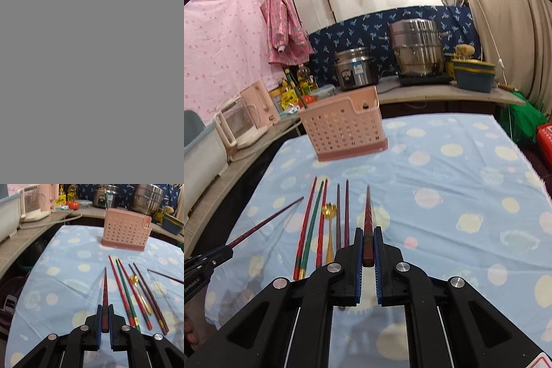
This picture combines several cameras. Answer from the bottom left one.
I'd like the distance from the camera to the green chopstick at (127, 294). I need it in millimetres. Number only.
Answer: 243
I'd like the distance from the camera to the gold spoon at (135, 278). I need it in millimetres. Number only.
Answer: 271
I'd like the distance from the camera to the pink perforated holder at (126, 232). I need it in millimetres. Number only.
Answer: 353
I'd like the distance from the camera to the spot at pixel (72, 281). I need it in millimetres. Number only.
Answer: 266
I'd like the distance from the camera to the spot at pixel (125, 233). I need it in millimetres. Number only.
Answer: 354
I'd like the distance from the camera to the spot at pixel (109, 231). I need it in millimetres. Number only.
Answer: 366
